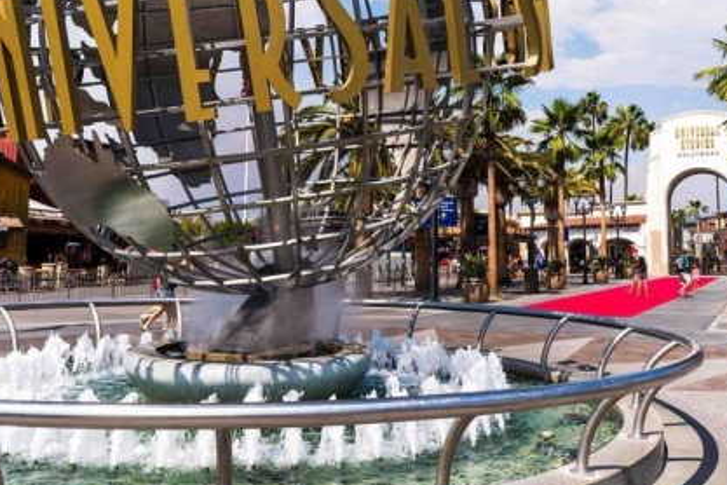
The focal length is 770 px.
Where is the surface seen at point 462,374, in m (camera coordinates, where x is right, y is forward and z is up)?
(1.12, 8.78, -1.46)

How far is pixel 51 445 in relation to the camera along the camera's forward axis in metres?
5.88

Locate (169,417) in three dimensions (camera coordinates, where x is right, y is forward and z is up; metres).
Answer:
(-0.86, 3.46, -0.77)

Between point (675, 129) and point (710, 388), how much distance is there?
146ft

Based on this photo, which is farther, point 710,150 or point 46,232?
point 710,150

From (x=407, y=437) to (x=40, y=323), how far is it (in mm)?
13797

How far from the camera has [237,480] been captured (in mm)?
5408

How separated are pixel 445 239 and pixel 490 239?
28.1 m

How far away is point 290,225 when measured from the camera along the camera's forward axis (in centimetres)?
725

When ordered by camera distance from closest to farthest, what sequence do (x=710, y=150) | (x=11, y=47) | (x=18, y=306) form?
(x=11, y=47), (x=18, y=306), (x=710, y=150)

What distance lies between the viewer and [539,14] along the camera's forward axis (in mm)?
6276

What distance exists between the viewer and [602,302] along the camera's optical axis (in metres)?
24.8

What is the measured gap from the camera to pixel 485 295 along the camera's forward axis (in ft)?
86.0

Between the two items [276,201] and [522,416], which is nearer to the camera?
[276,201]

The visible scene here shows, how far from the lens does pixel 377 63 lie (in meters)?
6.87

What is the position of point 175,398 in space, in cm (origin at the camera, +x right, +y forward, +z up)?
(-167, 693, -137)

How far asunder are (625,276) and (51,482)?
1789 inches

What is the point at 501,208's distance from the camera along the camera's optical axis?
34025 millimetres

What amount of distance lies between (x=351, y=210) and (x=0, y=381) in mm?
4723

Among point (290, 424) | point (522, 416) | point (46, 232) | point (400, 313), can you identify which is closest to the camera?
point (290, 424)

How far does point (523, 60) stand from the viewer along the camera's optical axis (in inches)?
258

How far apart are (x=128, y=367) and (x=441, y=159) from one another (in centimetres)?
366

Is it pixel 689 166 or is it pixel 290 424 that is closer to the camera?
pixel 290 424
